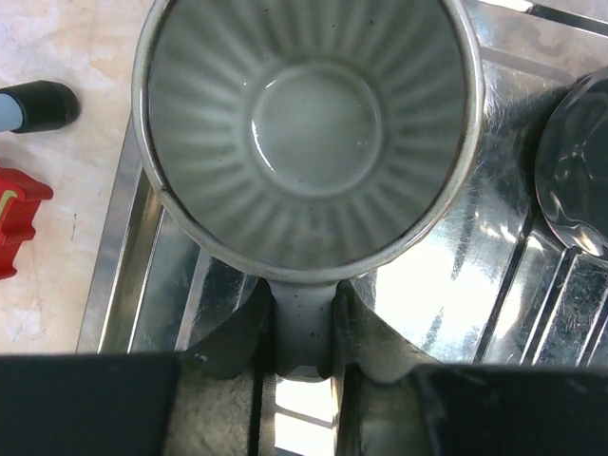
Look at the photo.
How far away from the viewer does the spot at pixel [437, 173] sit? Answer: About 0.104 meters.
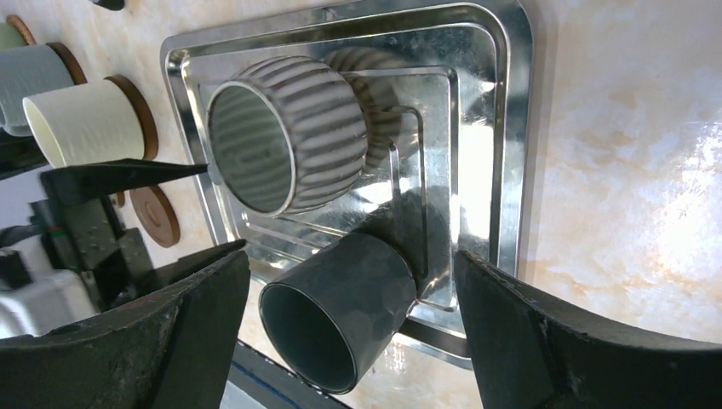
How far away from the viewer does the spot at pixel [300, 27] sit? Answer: About 0.251 meters.
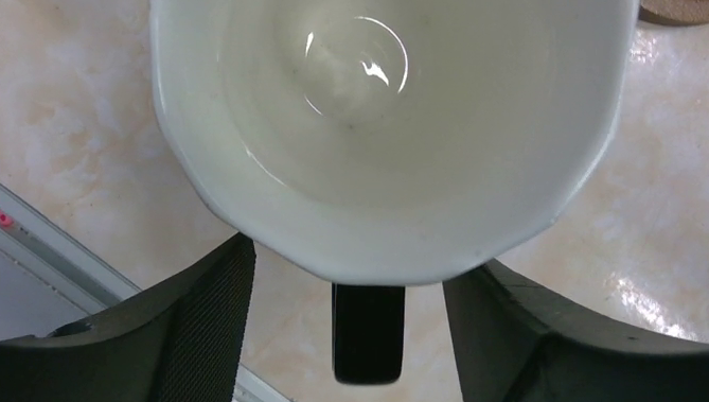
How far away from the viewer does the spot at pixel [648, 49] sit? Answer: About 0.196 meters.
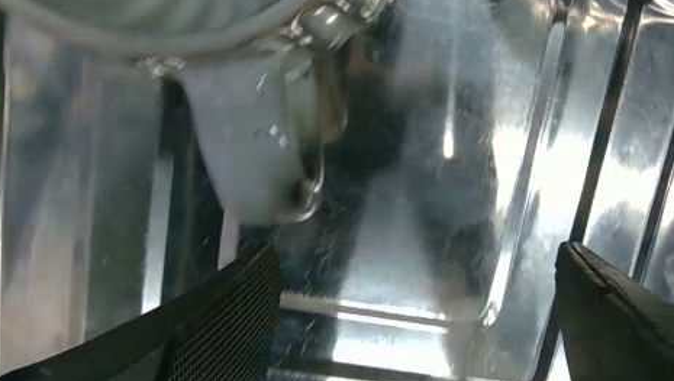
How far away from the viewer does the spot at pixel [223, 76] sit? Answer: About 0.113 meters.
